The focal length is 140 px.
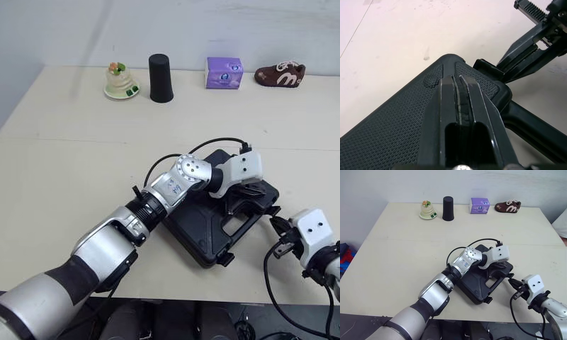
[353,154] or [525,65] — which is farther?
[525,65]

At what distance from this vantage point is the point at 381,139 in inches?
3.95

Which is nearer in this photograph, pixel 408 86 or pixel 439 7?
pixel 408 86

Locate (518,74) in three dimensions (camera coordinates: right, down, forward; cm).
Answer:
(6.2, -1.0, 13.3)

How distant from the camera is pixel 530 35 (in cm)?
13.8

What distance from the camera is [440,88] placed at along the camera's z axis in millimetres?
71

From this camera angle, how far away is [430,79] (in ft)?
0.380

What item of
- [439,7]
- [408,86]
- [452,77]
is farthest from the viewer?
[439,7]

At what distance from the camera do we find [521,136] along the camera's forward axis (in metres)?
0.113

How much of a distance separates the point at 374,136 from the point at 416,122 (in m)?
0.035

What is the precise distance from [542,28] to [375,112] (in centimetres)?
17.1

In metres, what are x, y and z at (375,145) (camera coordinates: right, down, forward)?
(-0.056, 0.043, 0.098)

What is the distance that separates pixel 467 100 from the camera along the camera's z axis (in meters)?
0.066

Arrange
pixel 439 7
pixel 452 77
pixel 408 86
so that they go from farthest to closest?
1. pixel 439 7
2. pixel 408 86
3. pixel 452 77

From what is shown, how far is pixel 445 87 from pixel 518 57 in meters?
0.097

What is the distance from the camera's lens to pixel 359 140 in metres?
0.103

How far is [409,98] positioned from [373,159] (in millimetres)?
46

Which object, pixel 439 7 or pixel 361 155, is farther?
pixel 439 7

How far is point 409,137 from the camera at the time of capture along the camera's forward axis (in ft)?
0.296

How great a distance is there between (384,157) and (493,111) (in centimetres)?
7.7

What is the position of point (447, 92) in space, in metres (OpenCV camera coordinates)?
(-0.003, 0.004, 0.067)

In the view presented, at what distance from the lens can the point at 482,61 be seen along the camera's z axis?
0.447 ft

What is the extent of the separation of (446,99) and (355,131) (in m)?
0.094
